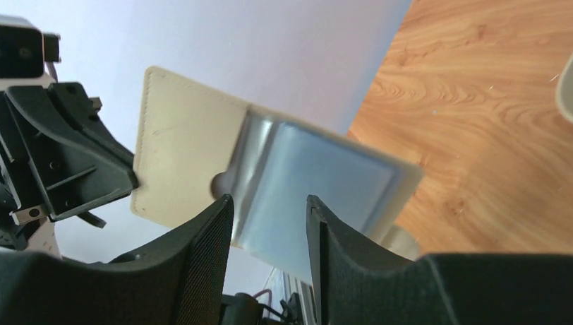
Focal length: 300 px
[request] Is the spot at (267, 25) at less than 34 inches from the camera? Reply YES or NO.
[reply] YES
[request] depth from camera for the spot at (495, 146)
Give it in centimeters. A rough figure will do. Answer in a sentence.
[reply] The distance between the lens and the spot at (495, 146) is 28 centimeters.
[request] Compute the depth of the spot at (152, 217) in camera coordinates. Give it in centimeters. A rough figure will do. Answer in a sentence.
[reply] Looking through the camera, the spot at (152, 217) is about 20 centimeters away.
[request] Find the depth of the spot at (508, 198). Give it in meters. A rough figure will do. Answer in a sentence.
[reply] Along the camera's viewing axis, the spot at (508, 198) is 0.25 meters out.
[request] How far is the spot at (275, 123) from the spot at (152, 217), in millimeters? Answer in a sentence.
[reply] The spot at (275, 123) and the spot at (152, 217) sit about 106 millimeters from each other.
